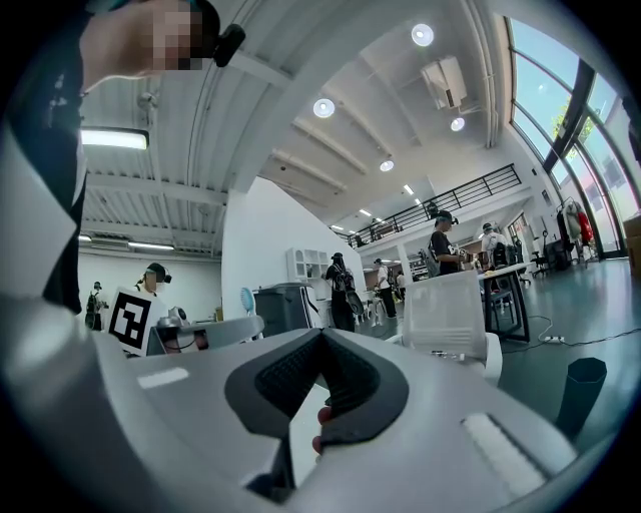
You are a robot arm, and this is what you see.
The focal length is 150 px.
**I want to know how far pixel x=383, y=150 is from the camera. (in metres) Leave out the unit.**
5.313

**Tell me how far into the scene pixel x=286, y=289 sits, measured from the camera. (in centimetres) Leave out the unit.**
146.2

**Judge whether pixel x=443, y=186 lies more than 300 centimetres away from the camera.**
yes

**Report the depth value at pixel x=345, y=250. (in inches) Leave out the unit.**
178.9

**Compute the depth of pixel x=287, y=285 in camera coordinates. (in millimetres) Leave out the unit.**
1529

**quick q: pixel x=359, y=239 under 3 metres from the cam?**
no

